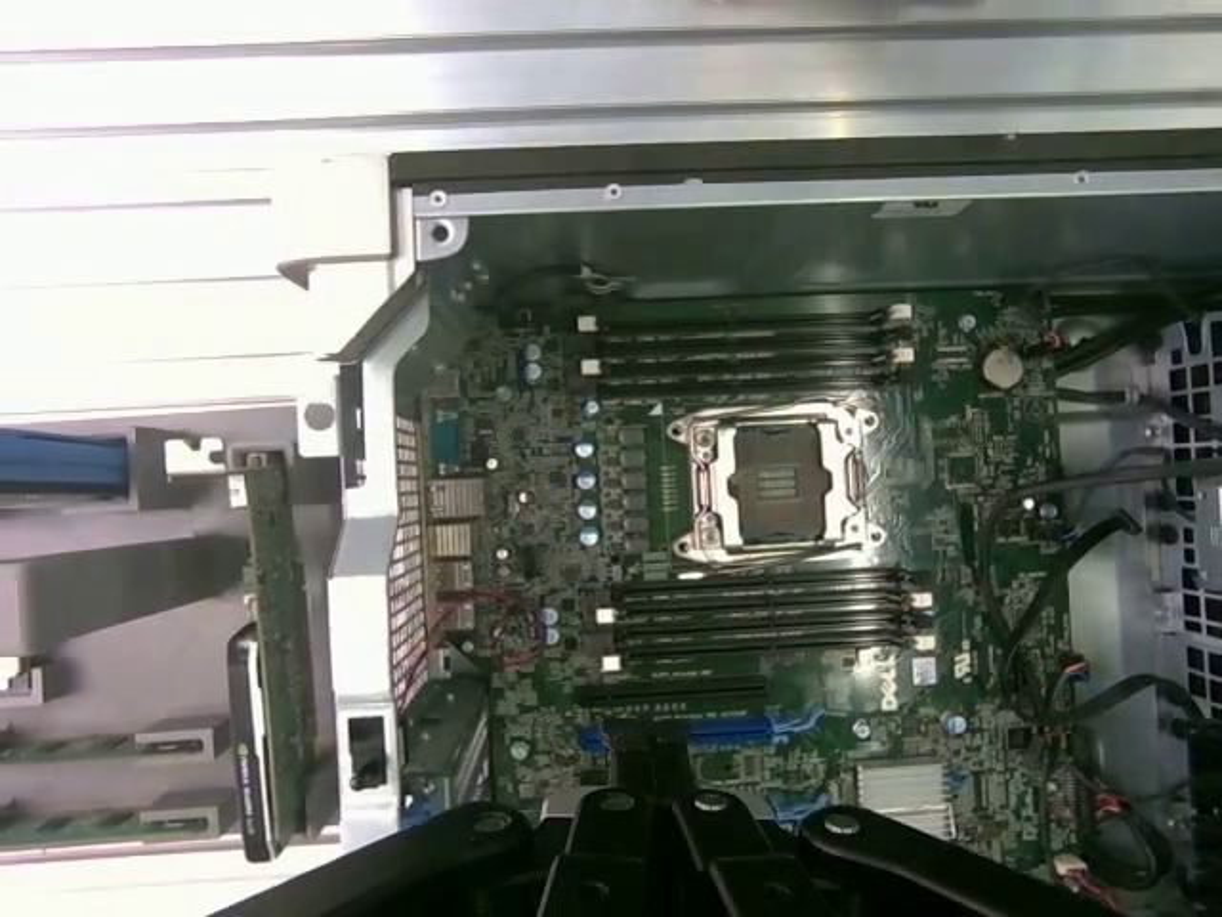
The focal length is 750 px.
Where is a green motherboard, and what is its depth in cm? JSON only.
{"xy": [825, 667], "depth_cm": 36.1}
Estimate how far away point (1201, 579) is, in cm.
35.3
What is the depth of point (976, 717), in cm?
36.3
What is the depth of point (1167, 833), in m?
0.36
